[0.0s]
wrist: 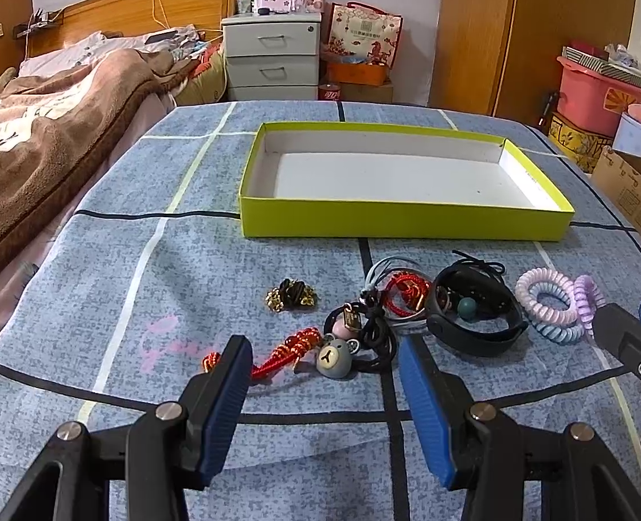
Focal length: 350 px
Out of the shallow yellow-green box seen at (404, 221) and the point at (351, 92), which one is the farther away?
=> The point at (351, 92) sits farther back.
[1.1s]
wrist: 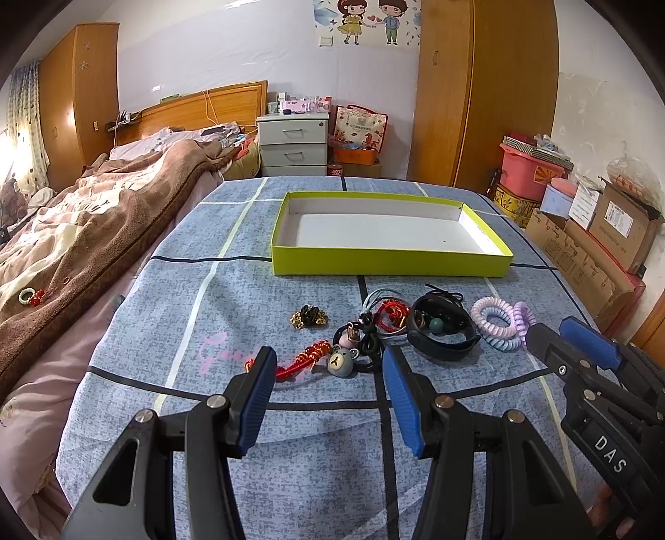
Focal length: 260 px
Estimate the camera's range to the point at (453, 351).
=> 17.5 cm or so.
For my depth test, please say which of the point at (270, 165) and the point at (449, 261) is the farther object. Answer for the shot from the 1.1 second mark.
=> The point at (270, 165) is farther.
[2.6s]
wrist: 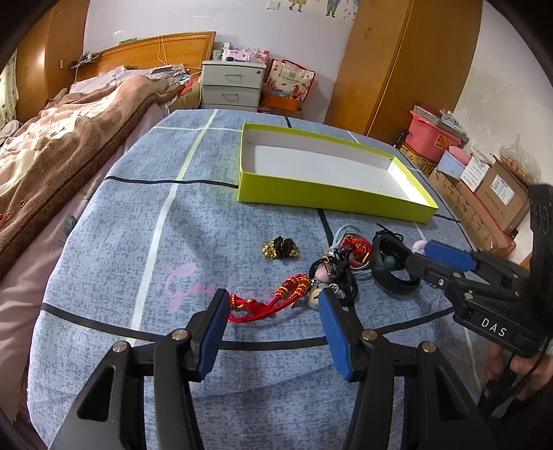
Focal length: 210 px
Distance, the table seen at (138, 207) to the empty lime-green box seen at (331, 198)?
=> Around 19.4 cm.
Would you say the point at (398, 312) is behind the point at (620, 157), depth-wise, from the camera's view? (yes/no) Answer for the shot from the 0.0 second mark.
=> no
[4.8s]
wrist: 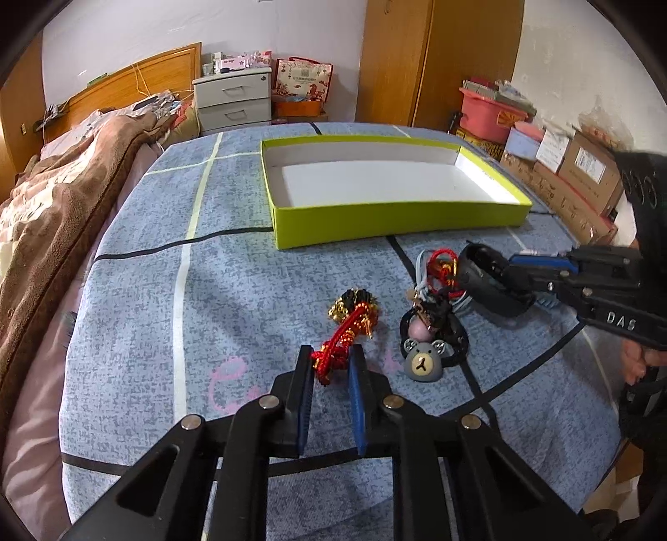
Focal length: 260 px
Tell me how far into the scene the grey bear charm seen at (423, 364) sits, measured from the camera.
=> About 11.9 cm from the camera.
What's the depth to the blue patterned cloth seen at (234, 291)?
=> About 15.3 cm from the camera.
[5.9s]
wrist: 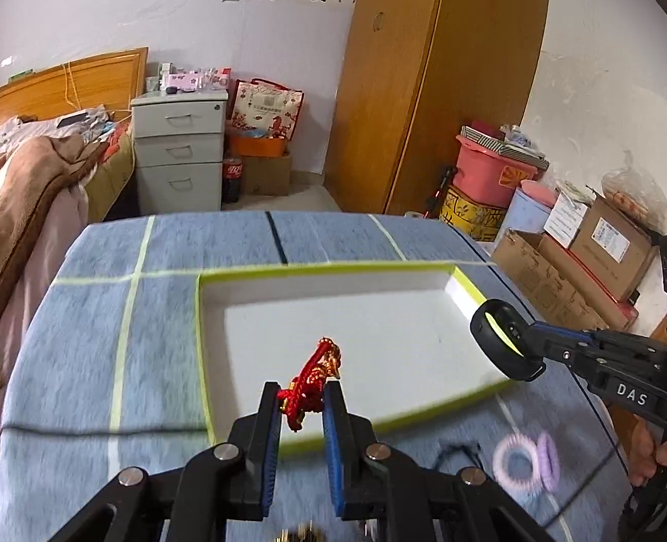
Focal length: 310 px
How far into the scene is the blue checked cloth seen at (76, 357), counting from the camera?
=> Maybe 17.7 cm.
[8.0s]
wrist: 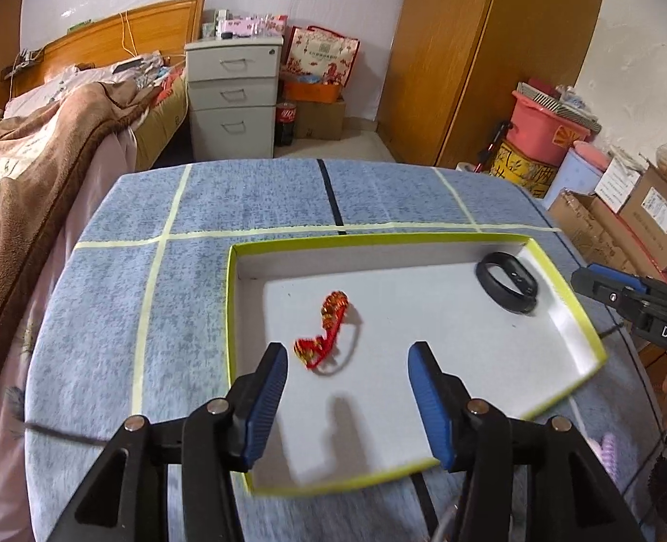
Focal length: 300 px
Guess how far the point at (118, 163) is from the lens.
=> It's 51.7 cm away.
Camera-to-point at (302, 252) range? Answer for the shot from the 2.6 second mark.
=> Looks like 18.3 cm.
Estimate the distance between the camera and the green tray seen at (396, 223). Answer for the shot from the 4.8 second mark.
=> Looks like 18.3 cm.
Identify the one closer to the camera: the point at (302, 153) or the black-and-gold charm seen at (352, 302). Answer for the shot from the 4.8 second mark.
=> the black-and-gold charm seen at (352, 302)
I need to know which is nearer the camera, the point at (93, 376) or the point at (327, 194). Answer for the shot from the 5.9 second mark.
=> That's the point at (93, 376).
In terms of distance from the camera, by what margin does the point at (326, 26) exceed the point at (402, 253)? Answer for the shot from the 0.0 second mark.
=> The point at (326, 26) sits 118.6 cm further back.
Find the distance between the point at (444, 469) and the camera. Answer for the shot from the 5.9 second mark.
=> Approximately 18.1 cm.
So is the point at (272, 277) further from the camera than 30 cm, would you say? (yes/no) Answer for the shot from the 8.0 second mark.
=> no
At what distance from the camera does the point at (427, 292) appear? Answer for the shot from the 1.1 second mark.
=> Around 23.2 cm.
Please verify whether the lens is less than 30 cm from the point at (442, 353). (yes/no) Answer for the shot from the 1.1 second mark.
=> yes
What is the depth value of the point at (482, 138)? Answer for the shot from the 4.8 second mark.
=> About 84.5 cm from the camera.
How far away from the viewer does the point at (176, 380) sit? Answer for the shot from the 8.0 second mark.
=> The point at (176, 380) sits about 15.0 cm away.
